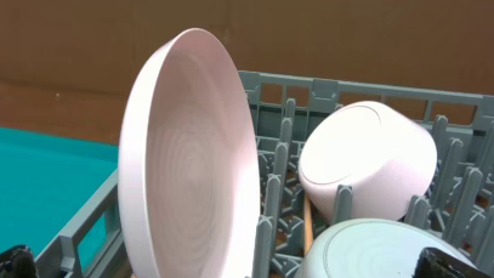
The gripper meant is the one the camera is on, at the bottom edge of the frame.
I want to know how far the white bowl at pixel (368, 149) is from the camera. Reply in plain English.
Measured from the camera, the white bowl at pixel (368, 149) is 30.5 centimeters away.
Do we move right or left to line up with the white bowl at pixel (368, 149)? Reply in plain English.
From the hand's current position, the white bowl at pixel (368, 149) is to the right.
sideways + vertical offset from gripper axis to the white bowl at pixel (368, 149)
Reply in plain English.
To center the white bowl at pixel (368, 149) on the tool axis, the gripper moves 11.1 centimeters right and 7.4 centimeters down.
